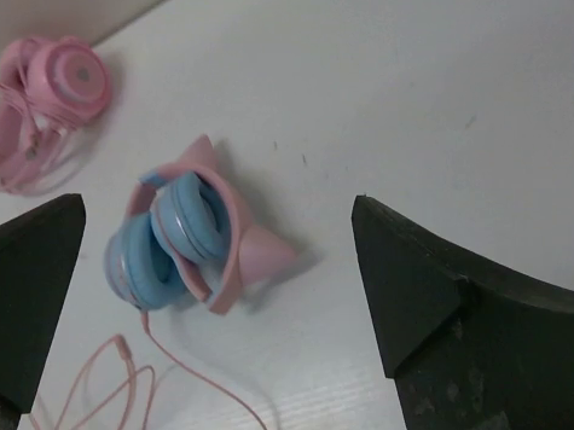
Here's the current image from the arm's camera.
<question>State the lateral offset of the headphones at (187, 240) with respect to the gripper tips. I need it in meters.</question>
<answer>From here, 0.034 meters to the left.</answer>
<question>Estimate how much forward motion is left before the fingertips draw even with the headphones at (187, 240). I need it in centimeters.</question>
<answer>The headphones at (187, 240): 11.5 centimeters.</answer>
